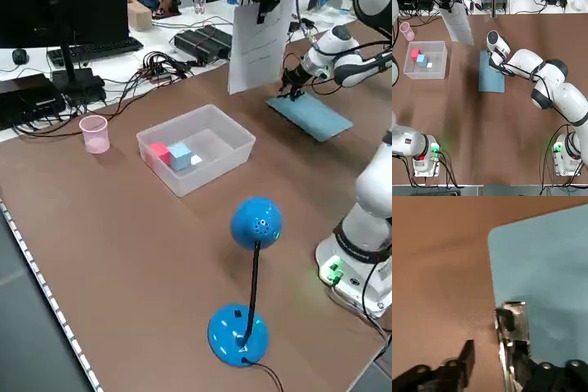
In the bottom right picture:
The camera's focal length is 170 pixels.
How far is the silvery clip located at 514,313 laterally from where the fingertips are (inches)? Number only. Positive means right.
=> +0.7
